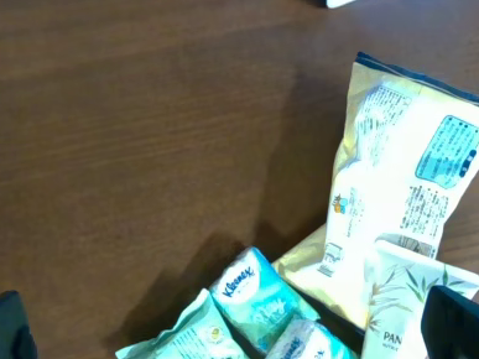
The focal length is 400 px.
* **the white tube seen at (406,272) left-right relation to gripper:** right
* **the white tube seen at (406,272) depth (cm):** 30.3
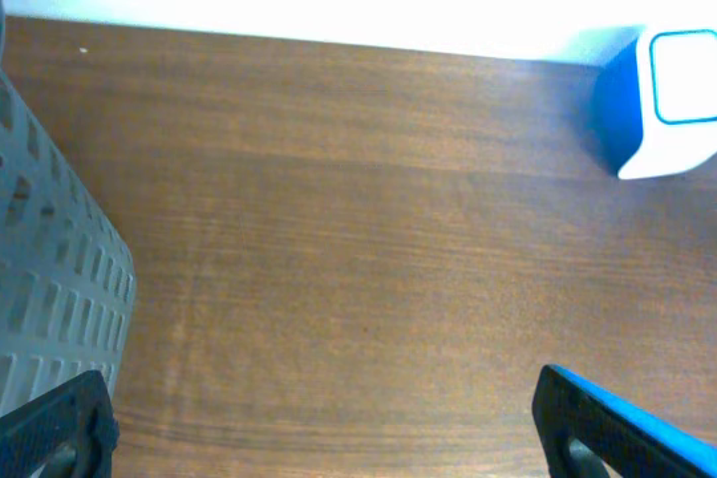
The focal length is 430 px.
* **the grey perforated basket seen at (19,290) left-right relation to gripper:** left
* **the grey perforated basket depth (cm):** 19.4
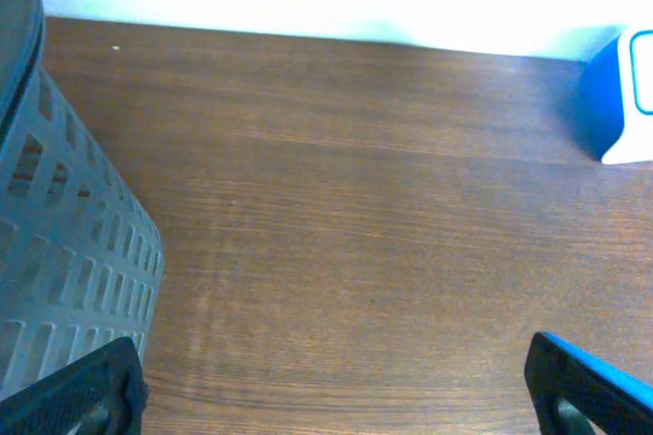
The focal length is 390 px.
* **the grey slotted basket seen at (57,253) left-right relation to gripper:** left
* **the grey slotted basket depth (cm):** 19.4
